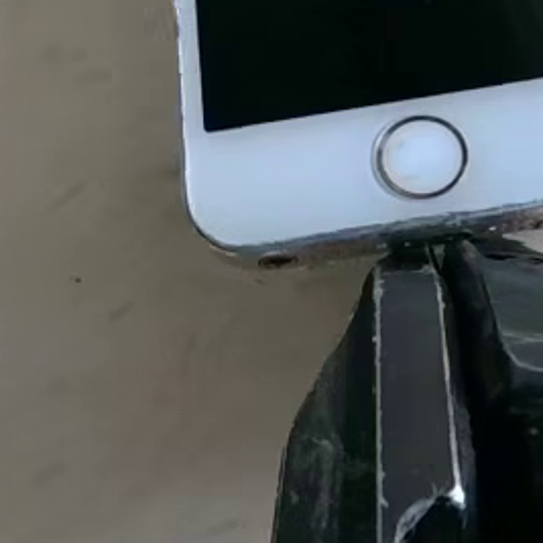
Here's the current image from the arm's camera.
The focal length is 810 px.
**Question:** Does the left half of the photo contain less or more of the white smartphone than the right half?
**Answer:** less

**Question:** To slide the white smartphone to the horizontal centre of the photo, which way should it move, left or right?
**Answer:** left

